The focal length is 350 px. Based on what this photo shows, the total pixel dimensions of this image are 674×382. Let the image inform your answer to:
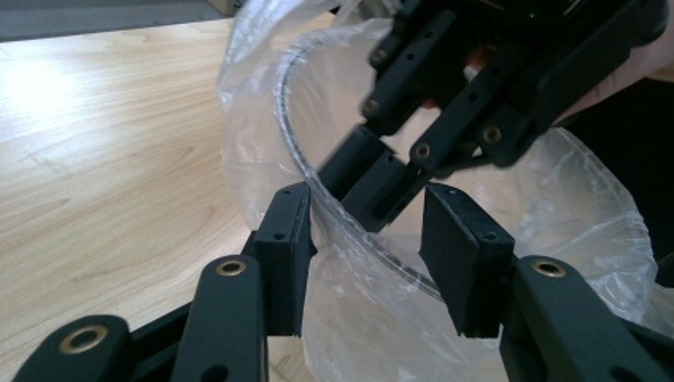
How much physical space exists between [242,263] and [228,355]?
23mm

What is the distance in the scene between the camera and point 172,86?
0.343 m

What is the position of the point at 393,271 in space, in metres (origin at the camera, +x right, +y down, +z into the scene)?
(0.018, 0.025, 0.109)

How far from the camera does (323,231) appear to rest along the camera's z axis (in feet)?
0.385

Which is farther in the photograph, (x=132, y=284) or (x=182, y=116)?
(x=182, y=116)

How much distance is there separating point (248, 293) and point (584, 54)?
0.102 meters

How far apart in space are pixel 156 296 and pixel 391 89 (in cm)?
18.6

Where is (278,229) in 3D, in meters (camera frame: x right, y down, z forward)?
(-0.013, 0.009, 0.077)

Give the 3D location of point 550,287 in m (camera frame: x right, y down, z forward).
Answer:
(0.040, 0.018, 0.064)

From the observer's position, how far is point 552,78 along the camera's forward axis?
0.305 feet

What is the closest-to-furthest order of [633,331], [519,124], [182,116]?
[633,331]
[519,124]
[182,116]

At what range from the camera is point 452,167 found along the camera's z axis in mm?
122

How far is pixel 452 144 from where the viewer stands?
115 mm

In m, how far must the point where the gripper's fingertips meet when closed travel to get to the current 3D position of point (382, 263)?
0.017

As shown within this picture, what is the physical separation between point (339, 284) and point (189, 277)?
139 millimetres

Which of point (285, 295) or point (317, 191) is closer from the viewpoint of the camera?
point (285, 295)

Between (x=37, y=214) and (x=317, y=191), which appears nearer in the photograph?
(x=317, y=191)

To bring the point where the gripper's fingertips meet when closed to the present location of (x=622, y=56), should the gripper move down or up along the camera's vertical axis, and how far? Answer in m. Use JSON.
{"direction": "up", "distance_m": 0.045}

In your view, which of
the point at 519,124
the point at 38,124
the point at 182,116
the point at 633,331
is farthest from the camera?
the point at 182,116

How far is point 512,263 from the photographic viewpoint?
74mm

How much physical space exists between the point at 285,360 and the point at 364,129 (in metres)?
0.159

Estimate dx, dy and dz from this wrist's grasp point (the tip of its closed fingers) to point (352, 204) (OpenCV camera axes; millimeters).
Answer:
(-4, -3, 6)

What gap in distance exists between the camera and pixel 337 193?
0.449 feet

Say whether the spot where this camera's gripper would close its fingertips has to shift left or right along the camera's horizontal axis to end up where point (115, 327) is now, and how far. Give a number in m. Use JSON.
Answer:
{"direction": "left", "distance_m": 0.046}

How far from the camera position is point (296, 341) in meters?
0.224

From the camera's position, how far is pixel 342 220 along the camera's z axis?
10.7 cm

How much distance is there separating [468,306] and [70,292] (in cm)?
22.3
